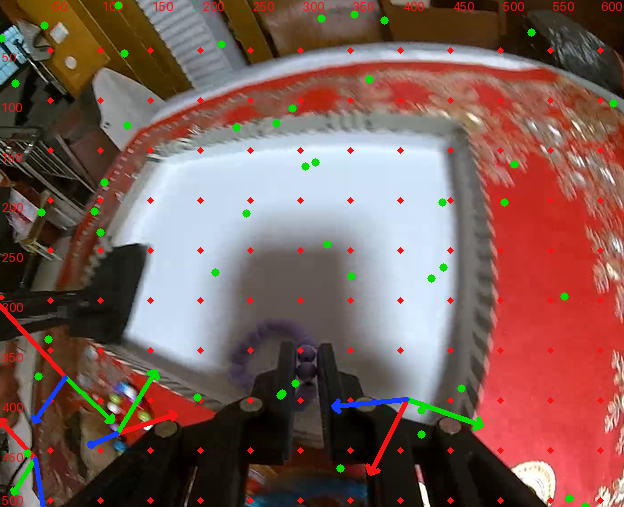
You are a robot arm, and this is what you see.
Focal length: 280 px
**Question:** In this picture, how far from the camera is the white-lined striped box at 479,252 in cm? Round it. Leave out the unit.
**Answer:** 14

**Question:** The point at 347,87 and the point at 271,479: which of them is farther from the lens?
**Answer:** point at 347,87

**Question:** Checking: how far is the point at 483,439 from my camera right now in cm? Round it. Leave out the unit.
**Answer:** 11

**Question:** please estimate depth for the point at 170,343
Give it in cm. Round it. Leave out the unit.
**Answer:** 19

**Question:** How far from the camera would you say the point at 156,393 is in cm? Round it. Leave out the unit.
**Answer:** 17

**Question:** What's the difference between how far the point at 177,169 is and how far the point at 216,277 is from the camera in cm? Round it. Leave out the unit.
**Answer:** 9

